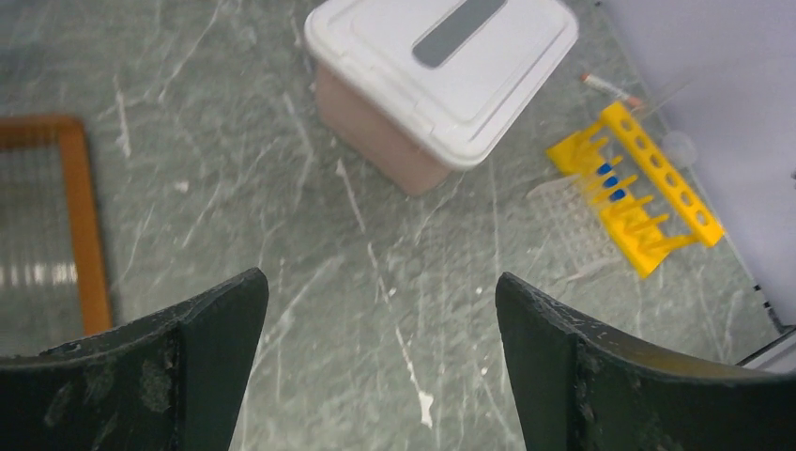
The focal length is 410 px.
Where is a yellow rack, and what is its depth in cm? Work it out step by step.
Position in the image: (642, 241)
Endpoints: (586, 128), (678, 247)
Size in pixels = √((678 - 586)² + (247 - 128)²) = 150 px
Actual size ≈ 21.4 cm
Distance = focal length · actual size / size in pixels = 410 · 21.4 / 150 = 58.5 cm
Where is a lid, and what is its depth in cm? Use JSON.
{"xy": [449, 60], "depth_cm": 40.5}
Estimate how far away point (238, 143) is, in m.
0.476
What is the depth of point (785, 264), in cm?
65.9
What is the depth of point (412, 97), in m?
0.377
